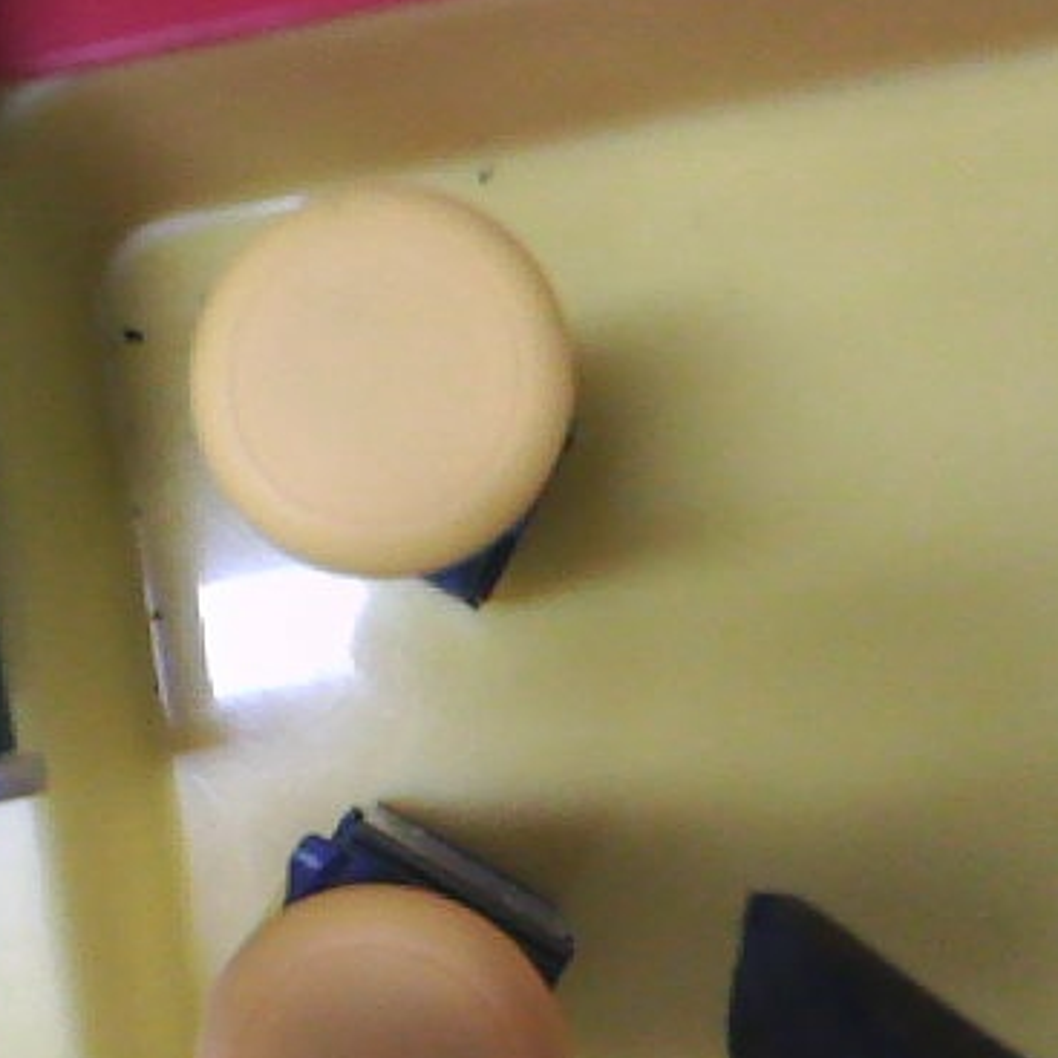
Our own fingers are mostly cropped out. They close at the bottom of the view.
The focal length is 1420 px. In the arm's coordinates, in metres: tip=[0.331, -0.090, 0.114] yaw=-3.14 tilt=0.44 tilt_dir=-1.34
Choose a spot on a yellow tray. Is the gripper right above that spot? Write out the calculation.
Yellow tray: at (866, 621)
Spot straight below the gripper: (388, 959)
Error right in the image ~ 0.067 m
Error up in the image ~ 0.039 m
Image right, in the arm's axes = (cos(yaw), sin(yaw)) = (cos(-3.14), sin(-3.14)) = (-1.000, -0.002)
Image up, in the arm's axes = (-sin(yaw), cos(yaw)) = (0.002, -1.000)
Move = error right * image right + error up * image up = 0.067 * (-1.000, -0.002) + 0.039 * (0.002, -1.000) = (-0.067, -0.039) m
Goal = tip + move = (0.331, -0.090) + (-0.067, -0.039) = (0.264, -0.129) m
Distance to move = sqrt((-0.067)**2 + (-0.039)**2) = 0.078 m
Lined up (within 0.02 m)? 0.078 >= 0.02, so no
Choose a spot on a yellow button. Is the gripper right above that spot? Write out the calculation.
Yellow button: at (379, 358)
Spot straight below the gripper: (388, 959)
Error right in the image ~ 0.001 m
Error up in the image ~ 0.062 m
Image right, in the arm's axes = (cos(yaw), sin(yaw)) = (cos(-3.14), sin(-3.14)) = (-1.000, -0.002)
Image up, in the arm's axes = (-sin(yaw), cos(yaw)) = (0.002, -1.000)
Move = error right * image right + error up * image up = 0.001 * (-1.000, -0.002) + 0.062 * (0.002, -1.000) = (-0.001, -0.062) m
Goal = tip + move = (0.331, -0.090) + (-0.001, -0.062) = (0.330, -0.152) m
Distance to move = sqrt((-0.001)**2 + (-0.062)**2) = 0.062 m
Lined up (within 0.02 m)? 0.062 >= 0.02, so no
